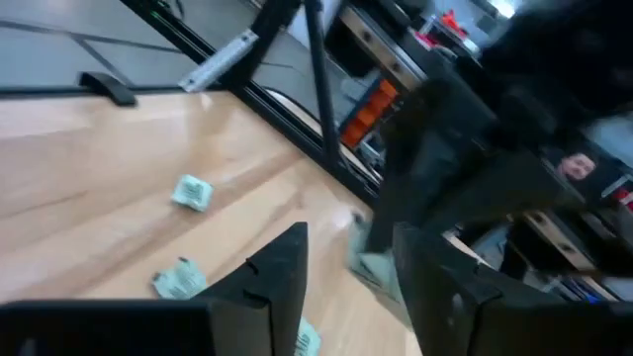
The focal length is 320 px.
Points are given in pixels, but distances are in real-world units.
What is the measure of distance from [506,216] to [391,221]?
4.8 centimetres

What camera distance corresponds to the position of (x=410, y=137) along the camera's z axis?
151 mm

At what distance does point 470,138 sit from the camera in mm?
131

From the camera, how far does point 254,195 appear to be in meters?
0.371

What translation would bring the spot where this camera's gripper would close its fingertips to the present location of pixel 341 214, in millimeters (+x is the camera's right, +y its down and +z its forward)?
(23, 31, 356)

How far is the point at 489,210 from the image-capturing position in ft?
0.427

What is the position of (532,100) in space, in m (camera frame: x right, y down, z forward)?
(0.090, -0.033, 0.133)

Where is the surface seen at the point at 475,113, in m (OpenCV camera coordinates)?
(0.063, -0.027, 0.128)

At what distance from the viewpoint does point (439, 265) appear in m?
0.073

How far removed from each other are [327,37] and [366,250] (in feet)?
0.380

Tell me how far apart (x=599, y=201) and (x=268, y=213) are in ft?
0.940

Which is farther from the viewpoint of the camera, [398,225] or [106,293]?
[106,293]

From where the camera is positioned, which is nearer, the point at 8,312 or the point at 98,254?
the point at 8,312

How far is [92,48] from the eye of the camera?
1854 mm

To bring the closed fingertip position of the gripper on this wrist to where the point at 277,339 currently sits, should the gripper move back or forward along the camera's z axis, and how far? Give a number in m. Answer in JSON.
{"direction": "back", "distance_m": 0.045}

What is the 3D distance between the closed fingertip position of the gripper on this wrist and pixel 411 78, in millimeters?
84

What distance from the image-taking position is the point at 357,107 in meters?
2.388

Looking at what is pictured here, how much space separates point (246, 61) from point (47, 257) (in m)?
0.427

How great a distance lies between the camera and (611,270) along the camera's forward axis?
14.6cm

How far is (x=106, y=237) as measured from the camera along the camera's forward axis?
223 mm

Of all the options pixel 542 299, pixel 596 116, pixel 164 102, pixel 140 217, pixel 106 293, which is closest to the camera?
pixel 542 299

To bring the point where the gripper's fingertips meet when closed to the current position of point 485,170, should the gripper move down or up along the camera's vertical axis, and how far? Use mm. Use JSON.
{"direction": "up", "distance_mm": 22}

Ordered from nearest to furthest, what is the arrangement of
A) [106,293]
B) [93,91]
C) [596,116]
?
1. [596,116]
2. [106,293]
3. [93,91]

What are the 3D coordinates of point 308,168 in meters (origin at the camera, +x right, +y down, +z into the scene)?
(-0.017, -0.018, 0.515)

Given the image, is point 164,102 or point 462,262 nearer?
point 462,262

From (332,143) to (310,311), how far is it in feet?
1.046

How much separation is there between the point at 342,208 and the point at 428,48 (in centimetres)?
34.4
